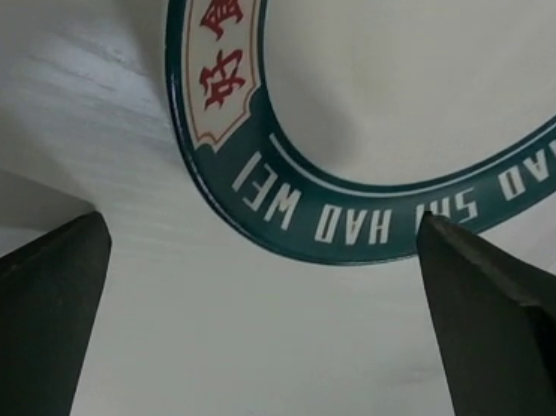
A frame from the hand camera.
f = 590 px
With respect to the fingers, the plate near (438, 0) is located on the right.
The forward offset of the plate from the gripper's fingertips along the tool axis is 1.4 inches.
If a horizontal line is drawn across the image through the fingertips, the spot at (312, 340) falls below it.
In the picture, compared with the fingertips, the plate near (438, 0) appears higher.
